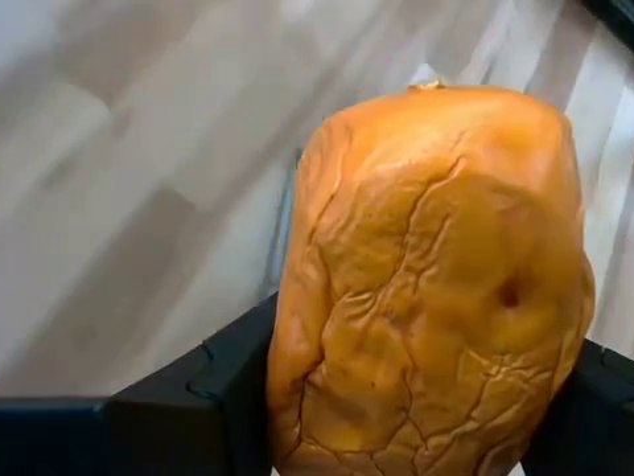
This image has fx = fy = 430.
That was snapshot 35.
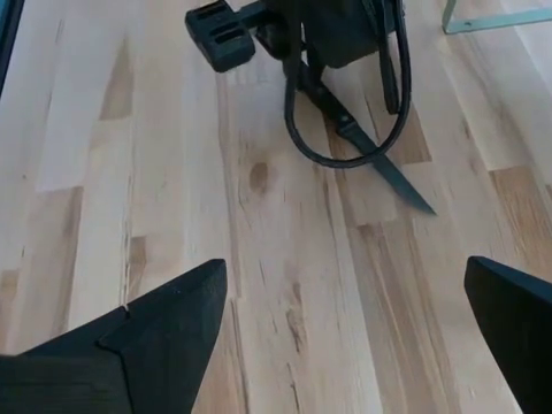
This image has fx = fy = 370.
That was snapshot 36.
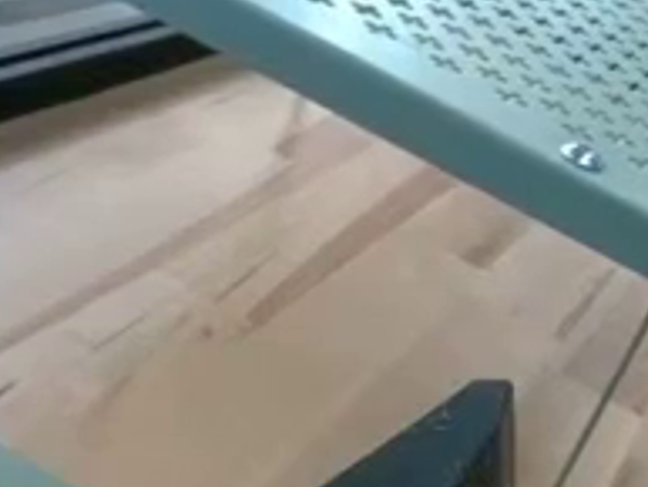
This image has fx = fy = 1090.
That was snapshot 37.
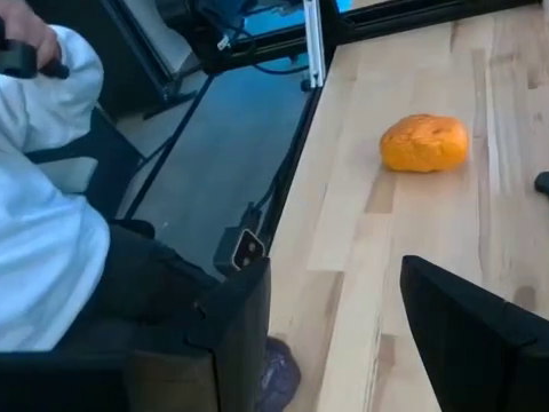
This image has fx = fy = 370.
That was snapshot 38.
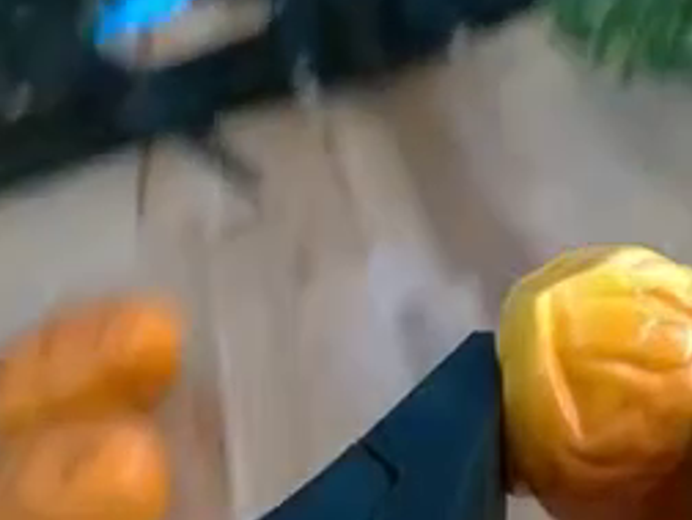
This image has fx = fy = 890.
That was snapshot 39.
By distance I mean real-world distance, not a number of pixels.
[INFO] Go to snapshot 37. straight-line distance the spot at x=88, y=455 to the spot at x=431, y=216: 22 centimeters.
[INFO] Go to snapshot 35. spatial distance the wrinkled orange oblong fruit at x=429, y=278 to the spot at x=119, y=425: 4 centimeters.
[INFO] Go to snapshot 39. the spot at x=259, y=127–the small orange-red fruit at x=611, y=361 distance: 54 centimeters.
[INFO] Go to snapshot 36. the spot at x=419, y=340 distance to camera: 26 centimeters.
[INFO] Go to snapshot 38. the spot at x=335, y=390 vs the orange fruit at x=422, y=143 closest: The spot at x=335, y=390.
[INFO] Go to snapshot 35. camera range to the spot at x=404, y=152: 6 centimeters.
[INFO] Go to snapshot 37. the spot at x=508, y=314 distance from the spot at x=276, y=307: 10 centimeters.
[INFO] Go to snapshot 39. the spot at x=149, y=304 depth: 45 centimeters.
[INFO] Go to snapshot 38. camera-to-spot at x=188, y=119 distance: 249 centimeters.
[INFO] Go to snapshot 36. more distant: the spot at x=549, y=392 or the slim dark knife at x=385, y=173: The slim dark knife at x=385, y=173.
